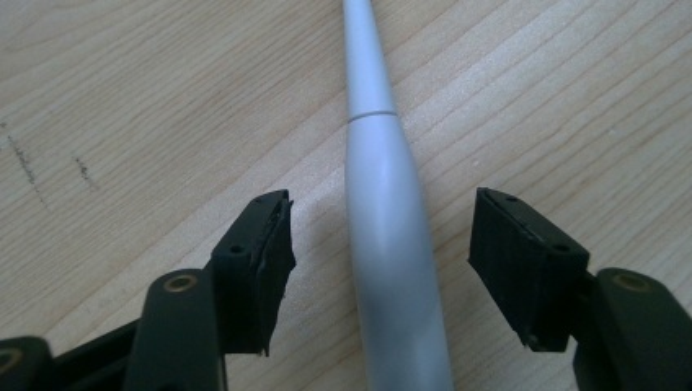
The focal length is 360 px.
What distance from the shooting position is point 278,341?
4.88 inches

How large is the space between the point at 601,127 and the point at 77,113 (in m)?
0.193

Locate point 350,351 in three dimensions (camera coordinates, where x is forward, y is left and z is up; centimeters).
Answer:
(12.1, -0.1, -5.3)

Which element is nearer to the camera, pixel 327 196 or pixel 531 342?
pixel 531 342

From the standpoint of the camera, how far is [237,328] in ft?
0.235

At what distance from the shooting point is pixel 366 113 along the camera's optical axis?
0.107m

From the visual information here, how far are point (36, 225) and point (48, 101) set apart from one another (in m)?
0.050

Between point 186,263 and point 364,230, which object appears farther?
point 186,263

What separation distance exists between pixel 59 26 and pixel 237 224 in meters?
0.135

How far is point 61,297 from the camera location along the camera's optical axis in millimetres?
136

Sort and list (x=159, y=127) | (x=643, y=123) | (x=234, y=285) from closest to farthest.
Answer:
1. (x=234, y=285)
2. (x=643, y=123)
3. (x=159, y=127)

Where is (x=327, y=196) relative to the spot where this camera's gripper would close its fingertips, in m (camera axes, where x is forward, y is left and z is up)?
(0.012, 0.016, 0.007)

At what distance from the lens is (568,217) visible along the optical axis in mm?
114

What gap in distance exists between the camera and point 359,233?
0.105 m

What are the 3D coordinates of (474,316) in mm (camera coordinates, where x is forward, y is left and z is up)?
(116, -42, -40)

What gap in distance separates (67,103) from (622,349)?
0.186 m

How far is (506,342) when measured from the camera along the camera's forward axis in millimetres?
114

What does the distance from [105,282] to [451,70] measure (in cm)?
15.0

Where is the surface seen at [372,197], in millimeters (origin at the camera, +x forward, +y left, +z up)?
(103, -8, -1)

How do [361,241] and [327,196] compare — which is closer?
[361,241]

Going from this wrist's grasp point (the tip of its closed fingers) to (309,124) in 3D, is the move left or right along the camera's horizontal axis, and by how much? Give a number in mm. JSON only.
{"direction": "left", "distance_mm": 23}

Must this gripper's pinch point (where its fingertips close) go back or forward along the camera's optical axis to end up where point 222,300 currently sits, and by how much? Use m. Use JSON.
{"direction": "back", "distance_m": 0.044}

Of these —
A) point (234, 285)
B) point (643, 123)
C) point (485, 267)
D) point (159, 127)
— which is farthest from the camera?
point (159, 127)

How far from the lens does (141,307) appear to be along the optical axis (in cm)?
13.1

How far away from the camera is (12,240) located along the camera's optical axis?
14.0 centimetres

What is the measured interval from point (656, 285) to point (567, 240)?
1.5cm

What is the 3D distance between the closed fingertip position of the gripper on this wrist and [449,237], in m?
0.026
